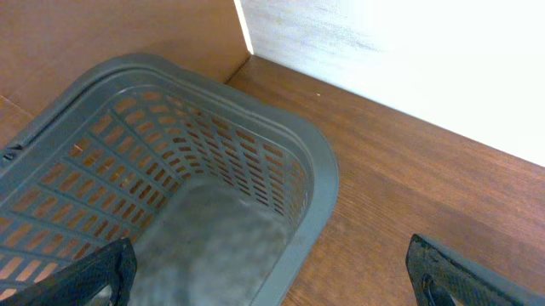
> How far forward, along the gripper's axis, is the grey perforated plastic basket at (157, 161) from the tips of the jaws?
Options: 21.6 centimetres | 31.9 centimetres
31.9 centimetres
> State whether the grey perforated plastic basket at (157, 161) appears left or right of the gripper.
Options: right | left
left
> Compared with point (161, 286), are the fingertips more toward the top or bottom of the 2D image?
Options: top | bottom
top
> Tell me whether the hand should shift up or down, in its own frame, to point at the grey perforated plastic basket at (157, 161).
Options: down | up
down
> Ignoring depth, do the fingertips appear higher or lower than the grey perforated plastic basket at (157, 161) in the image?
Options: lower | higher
lower
